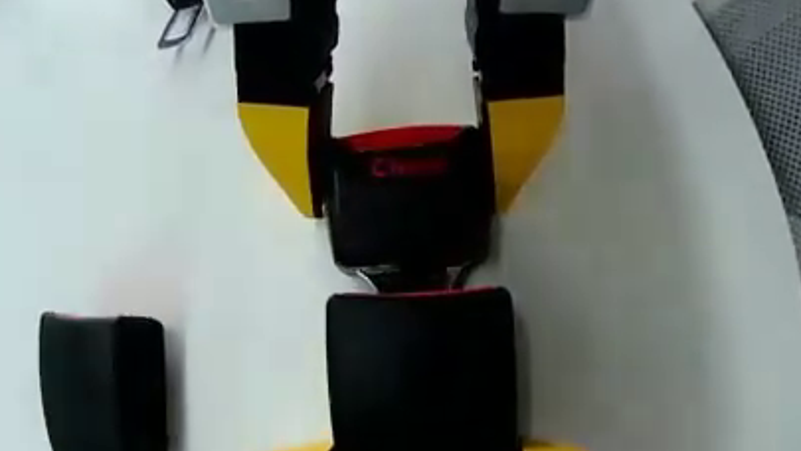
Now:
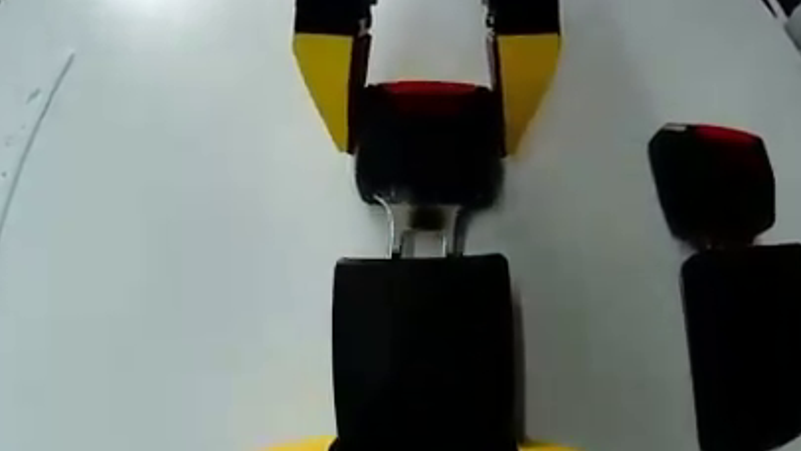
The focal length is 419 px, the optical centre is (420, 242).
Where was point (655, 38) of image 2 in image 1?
[426, 3]
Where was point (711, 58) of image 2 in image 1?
hidden
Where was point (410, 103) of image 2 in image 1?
moved
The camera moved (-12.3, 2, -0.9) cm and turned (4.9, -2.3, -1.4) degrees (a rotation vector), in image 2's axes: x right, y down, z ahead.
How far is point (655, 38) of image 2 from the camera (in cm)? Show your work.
Match in image 1: (426, 3)
Lens distortion: too large to triangulate
Depth by eye ~ 19.3 cm
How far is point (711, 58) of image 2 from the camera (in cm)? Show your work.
Match in image 1: hidden, so can't triangulate
Depth by eye ~ 18.9 cm
